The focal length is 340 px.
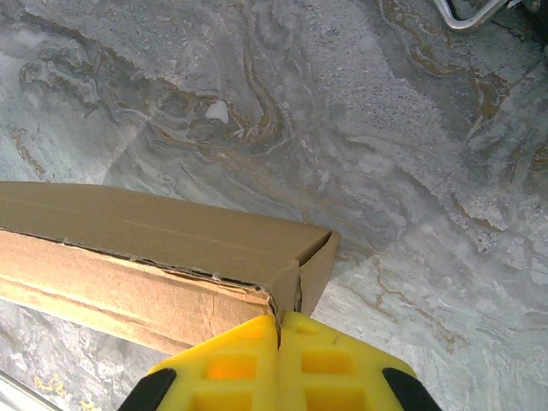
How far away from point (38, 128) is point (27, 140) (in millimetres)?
16

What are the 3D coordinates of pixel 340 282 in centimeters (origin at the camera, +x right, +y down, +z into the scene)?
(4.7, 5.5, 24.2)

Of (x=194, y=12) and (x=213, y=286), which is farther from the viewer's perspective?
(x=194, y=12)

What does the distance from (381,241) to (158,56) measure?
24.6cm

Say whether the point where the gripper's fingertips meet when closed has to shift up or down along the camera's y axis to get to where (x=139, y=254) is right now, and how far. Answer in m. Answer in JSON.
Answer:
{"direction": "up", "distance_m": 0.020}

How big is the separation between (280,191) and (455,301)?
14.4 cm

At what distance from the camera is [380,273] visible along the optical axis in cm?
23.5

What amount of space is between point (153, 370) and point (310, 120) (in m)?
0.221

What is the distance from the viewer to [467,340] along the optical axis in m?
0.218

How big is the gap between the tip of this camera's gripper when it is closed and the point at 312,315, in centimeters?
16.0

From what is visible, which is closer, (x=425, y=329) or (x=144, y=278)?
(x=144, y=278)

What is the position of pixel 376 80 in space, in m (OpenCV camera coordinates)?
(0.075, -0.093, 0.246)

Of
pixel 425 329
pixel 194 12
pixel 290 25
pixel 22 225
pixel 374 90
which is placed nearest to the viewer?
pixel 22 225

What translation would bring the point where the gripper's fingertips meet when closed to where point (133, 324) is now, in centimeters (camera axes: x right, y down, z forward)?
(-5.1, 0.6, 2.3)

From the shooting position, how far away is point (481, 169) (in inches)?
8.83

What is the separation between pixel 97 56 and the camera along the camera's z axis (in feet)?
1.024

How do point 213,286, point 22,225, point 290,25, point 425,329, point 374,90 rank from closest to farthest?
point 213,286 → point 22,225 → point 425,329 → point 374,90 → point 290,25

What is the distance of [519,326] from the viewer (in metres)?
0.212

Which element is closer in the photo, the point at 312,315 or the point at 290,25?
the point at 312,315

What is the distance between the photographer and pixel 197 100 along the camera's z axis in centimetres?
28.2

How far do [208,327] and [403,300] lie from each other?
169 mm

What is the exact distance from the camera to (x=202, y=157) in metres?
0.277

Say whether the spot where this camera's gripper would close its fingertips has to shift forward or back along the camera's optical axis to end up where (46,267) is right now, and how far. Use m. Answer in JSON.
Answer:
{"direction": "forward", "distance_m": 0.029}

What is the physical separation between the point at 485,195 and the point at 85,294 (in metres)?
0.236

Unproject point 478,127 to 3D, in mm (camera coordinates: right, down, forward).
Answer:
(139, -54, 227)

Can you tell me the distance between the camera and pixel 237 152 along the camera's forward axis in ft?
0.884

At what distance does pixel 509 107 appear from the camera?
0.731ft
